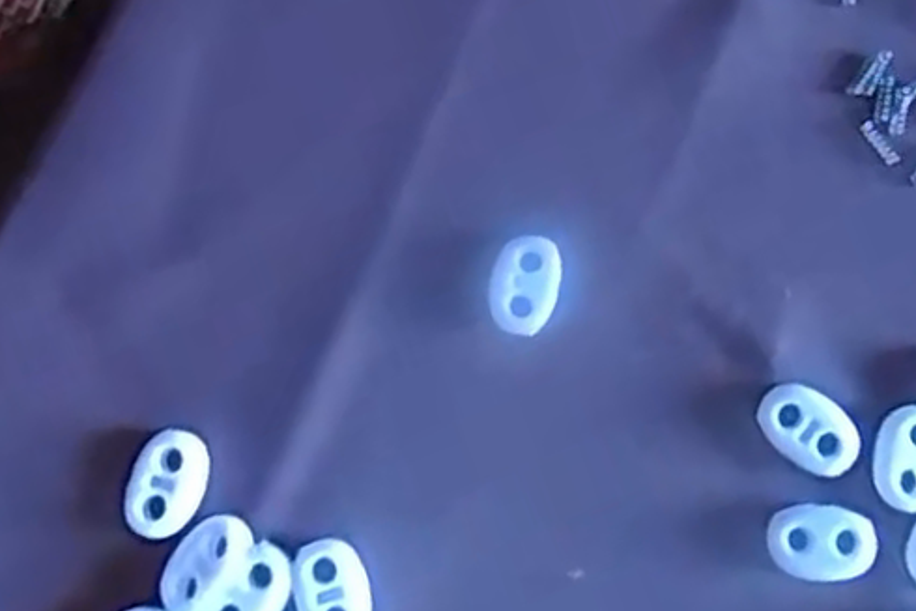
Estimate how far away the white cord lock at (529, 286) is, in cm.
26.4
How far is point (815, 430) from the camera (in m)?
0.25
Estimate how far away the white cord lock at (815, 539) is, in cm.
24.9
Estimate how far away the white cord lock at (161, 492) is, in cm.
25.4
